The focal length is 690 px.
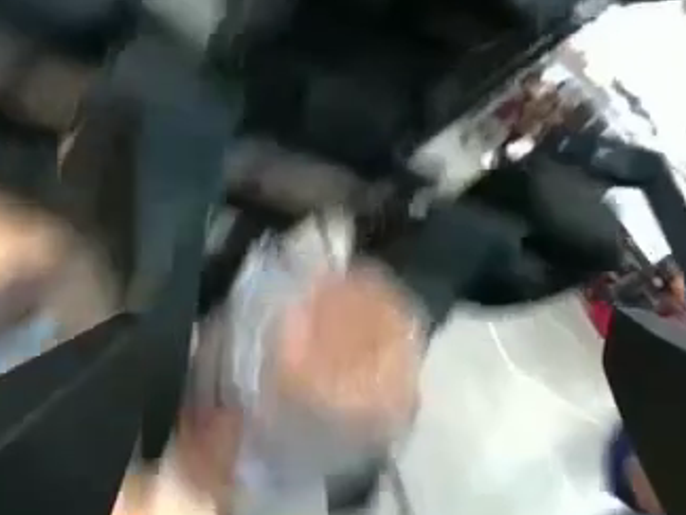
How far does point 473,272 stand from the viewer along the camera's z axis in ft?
0.616

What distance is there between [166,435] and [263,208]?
7.6cm

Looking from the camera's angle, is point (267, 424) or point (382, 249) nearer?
point (267, 424)

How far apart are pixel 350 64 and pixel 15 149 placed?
0.090 metres

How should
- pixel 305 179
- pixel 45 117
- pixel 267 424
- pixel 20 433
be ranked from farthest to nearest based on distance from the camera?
pixel 305 179, pixel 45 117, pixel 267 424, pixel 20 433

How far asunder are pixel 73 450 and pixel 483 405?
10.909 ft

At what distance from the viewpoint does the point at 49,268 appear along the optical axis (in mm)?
597

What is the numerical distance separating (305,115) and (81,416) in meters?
0.107

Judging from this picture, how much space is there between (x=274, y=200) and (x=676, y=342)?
0.373 feet

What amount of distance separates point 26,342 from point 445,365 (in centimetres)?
282.0

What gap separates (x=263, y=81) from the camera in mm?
168

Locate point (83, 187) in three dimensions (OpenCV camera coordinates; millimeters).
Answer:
(-61, -16, 158)

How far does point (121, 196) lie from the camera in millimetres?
148

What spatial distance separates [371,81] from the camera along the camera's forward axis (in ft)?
0.571

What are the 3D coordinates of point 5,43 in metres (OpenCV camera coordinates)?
(-0.075, -0.047, 0.146)

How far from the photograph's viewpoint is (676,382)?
0.091 meters

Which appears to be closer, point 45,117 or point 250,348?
point 250,348

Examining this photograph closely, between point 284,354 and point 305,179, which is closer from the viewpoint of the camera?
point 284,354

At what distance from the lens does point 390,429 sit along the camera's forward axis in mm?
121

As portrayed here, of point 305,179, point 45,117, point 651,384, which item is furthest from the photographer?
point 305,179

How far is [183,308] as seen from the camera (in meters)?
0.143

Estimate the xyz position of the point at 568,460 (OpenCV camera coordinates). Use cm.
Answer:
(115.2, 103.9, 361.9)

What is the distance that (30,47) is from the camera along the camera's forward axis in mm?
148
